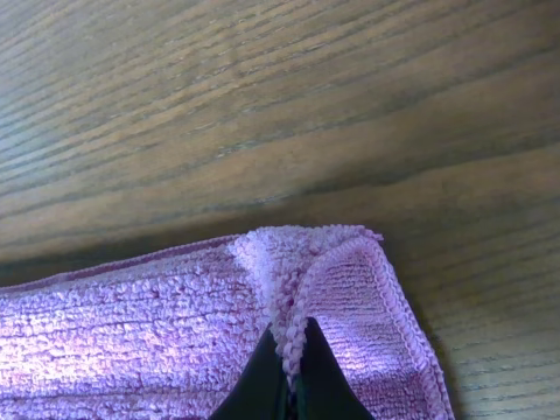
The distance between the lens and point column 281, row 398 is 6.2 cm.
Point column 202, row 195 lies at a distance from point column 498, row 173 of about 11.4 cm.
Between point column 202, row 195 and point column 492, row 30, the one that comes first in depth is point column 492, row 30.
Along the camera's viewing axis, point column 158, row 226 is 17.0 cm out.
The camera is separated from point column 498, row 173 by 12.6 cm.
From point column 380, row 343 to point column 281, row 398 it is 7.8 cm.
